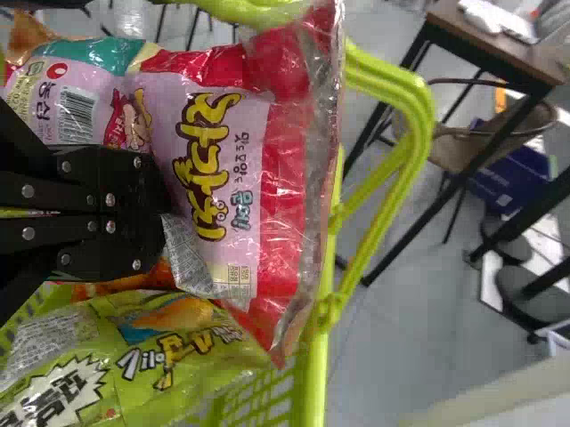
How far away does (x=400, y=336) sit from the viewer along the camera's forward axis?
1374 millimetres

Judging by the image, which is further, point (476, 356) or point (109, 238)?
point (476, 356)

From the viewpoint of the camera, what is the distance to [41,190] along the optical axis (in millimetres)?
101

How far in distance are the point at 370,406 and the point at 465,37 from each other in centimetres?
112.5

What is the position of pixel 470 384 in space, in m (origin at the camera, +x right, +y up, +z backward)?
(0.691, -0.662, -1.321)

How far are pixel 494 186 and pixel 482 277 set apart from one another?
0.668 m

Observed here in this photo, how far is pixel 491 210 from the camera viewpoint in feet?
7.105

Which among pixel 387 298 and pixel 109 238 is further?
pixel 387 298

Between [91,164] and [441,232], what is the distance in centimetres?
199.8

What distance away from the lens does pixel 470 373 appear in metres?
1.356

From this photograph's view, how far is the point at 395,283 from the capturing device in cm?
155.5

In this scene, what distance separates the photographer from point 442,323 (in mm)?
1480

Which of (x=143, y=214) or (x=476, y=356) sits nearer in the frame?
(x=143, y=214)

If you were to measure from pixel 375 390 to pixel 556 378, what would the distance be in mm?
1237

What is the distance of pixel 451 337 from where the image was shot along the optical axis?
4.730 feet

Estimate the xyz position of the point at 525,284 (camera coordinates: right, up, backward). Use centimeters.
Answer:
(116.9, -36.2, -172.3)

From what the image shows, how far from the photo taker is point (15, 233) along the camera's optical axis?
9.4 centimetres
